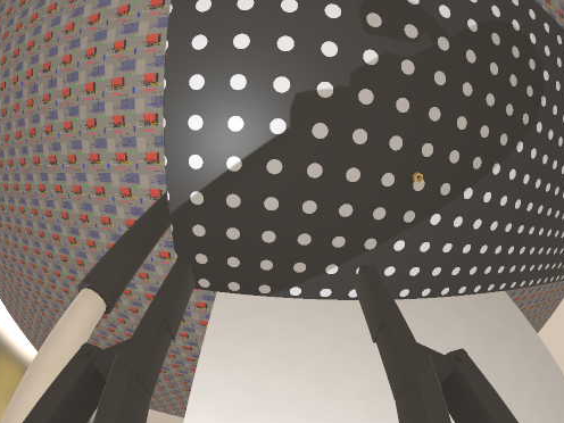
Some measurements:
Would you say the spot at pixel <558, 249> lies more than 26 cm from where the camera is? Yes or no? Yes
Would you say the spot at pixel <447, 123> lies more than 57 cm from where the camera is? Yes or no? No
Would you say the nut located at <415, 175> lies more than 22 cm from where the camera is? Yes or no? Yes
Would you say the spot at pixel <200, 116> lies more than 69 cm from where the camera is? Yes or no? No
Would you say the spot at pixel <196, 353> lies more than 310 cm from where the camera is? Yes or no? No
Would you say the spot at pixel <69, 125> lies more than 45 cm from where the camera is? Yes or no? Yes
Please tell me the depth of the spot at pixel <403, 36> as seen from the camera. 23.2 cm
